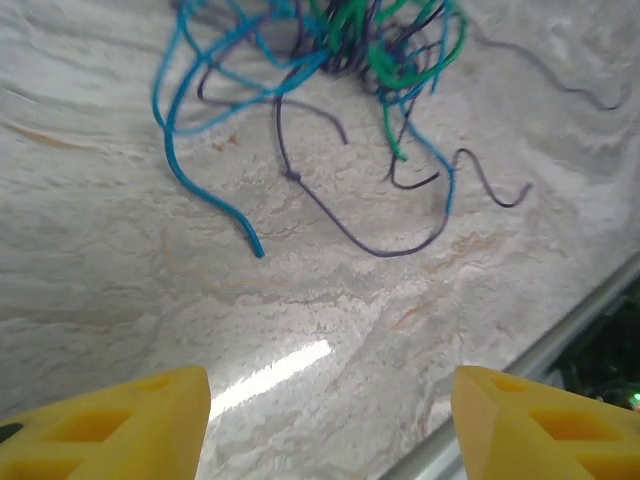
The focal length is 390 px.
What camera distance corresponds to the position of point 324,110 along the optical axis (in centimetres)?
18.8

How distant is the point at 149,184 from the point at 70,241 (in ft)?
0.106

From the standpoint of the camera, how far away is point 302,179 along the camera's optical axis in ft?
0.585

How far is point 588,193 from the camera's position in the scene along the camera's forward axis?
0.334 m

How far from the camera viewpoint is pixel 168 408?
7.3 centimetres

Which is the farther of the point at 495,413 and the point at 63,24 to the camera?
the point at 63,24

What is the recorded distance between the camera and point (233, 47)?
0.542 feet

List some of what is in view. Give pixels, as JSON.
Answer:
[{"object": "cables", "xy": [330, 60]}]

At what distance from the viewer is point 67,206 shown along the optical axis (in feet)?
0.420

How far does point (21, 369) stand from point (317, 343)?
106mm

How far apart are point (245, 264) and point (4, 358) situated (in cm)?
8.1

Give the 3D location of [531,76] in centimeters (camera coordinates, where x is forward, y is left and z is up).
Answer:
(29.8, -15.8, 12.6)

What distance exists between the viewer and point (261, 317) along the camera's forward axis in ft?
0.532

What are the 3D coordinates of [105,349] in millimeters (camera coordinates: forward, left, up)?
(131, 74, -37)

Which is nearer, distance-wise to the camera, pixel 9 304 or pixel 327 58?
pixel 9 304

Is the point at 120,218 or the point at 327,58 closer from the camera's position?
the point at 120,218

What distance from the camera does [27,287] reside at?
121 millimetres

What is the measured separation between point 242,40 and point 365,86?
68 mm
